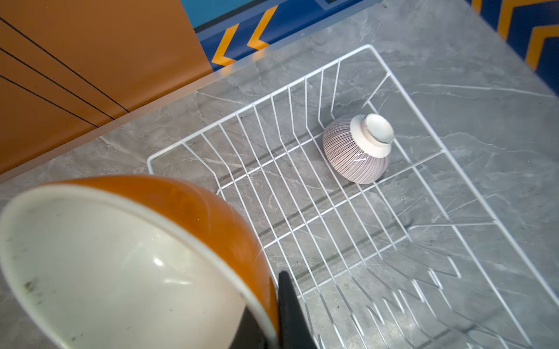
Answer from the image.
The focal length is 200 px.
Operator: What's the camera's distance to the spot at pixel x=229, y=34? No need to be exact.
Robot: Approximately 38 centimetres
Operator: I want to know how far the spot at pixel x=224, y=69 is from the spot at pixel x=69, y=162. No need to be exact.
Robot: Approximately 36 centimetres
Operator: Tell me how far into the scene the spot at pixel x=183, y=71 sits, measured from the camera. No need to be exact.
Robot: Approximately 41 centimetres
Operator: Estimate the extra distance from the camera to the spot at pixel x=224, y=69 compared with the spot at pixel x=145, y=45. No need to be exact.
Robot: Approximately 10 centimetres
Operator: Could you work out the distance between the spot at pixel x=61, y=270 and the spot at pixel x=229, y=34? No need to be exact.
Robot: Approximately 41 centimetres
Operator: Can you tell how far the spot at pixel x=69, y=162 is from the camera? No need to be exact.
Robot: Approximately 39 centimetres
